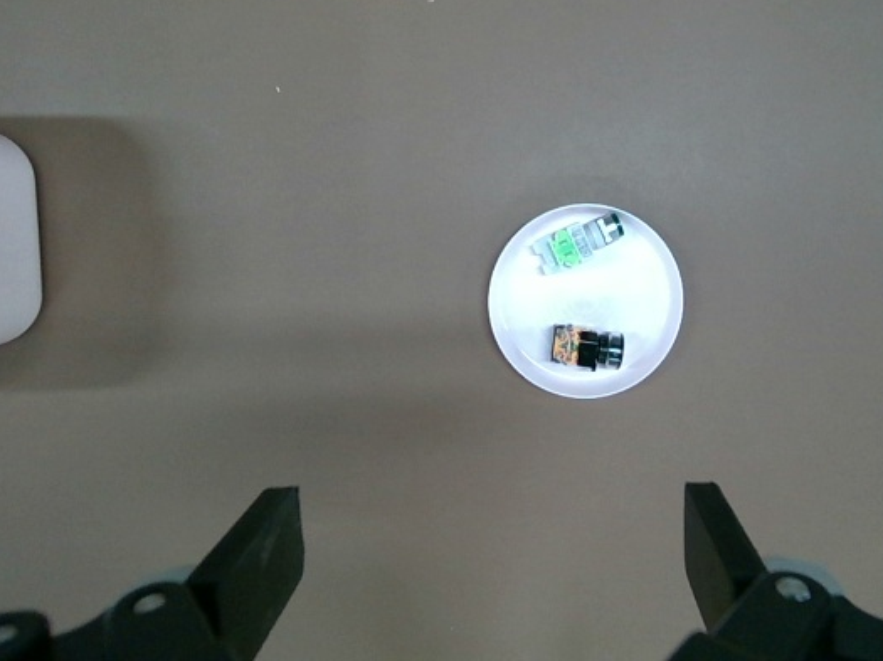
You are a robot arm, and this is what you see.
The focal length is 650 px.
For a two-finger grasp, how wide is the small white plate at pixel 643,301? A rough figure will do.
about 19 centimetres
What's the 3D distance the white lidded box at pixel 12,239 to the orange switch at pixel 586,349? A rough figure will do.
about 51 centimetres
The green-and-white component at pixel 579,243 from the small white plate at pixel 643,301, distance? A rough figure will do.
about 9 centimetres
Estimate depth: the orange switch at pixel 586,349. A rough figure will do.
about 61 centimetres
